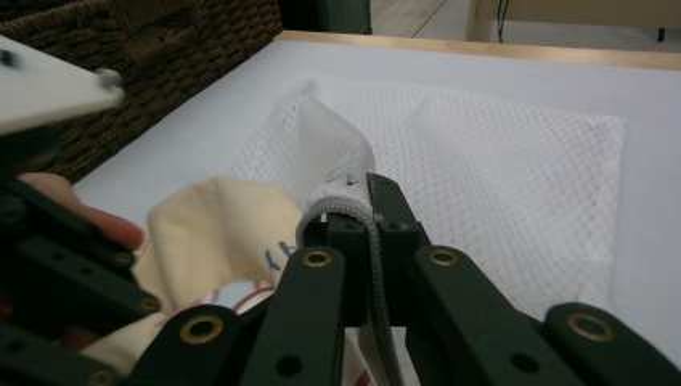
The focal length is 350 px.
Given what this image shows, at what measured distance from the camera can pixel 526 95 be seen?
0.298 m

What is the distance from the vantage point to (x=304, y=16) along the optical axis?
59.27 inches

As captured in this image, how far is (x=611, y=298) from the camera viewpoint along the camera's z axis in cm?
16.4

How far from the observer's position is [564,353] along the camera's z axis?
0.175ft

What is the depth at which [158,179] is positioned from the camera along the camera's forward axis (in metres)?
0.282

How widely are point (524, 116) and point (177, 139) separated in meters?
0.300

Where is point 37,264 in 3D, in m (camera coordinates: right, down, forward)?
(-0.099, 0.024, 0.114)

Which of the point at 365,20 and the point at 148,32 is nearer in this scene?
the point at 148,32

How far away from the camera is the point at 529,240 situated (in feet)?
0.631

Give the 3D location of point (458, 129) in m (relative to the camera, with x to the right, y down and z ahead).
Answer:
(0.092, -0.049, 0.270)

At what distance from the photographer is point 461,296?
0.197ft

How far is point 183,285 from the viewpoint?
0.181 metres

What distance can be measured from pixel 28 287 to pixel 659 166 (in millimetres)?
328

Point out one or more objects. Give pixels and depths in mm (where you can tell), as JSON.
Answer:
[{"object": "lifted mesh", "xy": [500, 161]}, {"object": "cream cloth", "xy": [217, 225], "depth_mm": 204}]

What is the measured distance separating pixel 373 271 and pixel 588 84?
1.058 ft

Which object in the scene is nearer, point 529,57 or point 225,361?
point 225,361

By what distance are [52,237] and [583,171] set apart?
282 mm

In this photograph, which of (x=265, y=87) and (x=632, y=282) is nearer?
(x=632, y=282)
